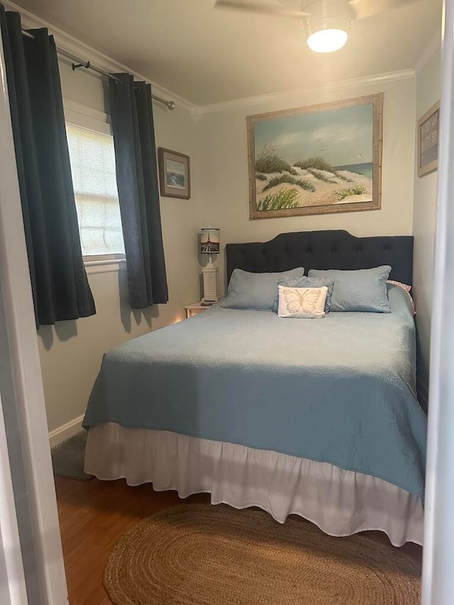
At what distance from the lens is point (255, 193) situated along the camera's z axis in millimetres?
3982

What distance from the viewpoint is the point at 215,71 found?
10.5 ft

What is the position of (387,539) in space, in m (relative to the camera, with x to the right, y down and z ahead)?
(0.68, 1.00, 1.80)

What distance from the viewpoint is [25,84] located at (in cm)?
220

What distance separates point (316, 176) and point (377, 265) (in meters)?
0.94

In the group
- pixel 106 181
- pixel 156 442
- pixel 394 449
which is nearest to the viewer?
pixel 394 449

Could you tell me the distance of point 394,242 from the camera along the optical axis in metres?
3.51

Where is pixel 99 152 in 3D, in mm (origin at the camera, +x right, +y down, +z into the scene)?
(-894, -1051, 2979)

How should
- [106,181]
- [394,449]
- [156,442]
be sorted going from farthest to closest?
1. [106,181]
2. [156,442]
3. [394,449]

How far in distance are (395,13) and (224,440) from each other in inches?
100

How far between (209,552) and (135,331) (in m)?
1.93

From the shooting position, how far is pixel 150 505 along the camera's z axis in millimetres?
2074

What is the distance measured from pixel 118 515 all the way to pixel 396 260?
2781 millimetres

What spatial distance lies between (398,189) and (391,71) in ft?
2.97

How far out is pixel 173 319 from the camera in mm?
3885

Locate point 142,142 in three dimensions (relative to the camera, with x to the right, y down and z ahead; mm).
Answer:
(-635, -1210, 3203)

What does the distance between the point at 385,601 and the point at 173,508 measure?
981 millimetres

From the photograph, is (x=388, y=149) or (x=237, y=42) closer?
(x=237, y=42)

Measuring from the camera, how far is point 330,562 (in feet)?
5.49

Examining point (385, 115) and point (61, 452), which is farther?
point (385, 115)

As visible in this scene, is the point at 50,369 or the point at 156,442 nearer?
the point at 156,442

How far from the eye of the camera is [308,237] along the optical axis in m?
3.75

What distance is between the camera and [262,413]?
1.88 m
